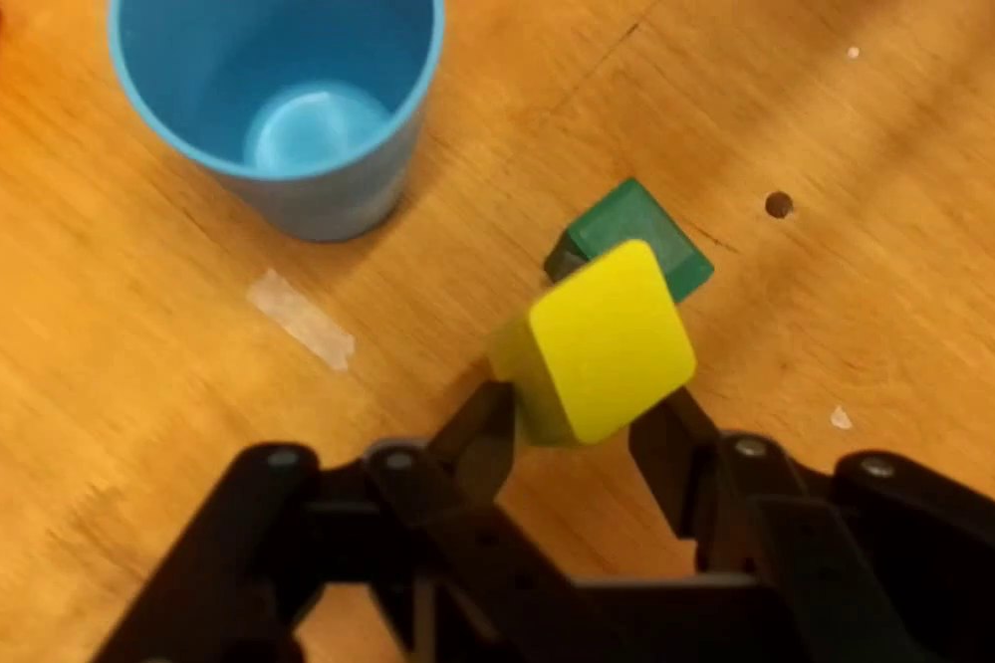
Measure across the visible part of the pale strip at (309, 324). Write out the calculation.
True size ≈ 4.2 cm
Edge pixels: (256, 280), (349, 358)
Size in pixels = √((349 - 256)² + (358 - 280)²) = 121 px
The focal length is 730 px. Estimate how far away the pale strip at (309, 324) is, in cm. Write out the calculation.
Depth = focal length · true size / size in pixels = 730 · 4.2 / 121 = 25.3 cm
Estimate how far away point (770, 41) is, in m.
0.267
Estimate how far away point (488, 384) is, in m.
0.157
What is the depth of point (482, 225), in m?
0.255
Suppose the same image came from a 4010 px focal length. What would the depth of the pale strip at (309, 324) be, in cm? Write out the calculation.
Depth = focal length · true size / size in pixels = 4010 · 4.2 / 121 = 139.2 cm
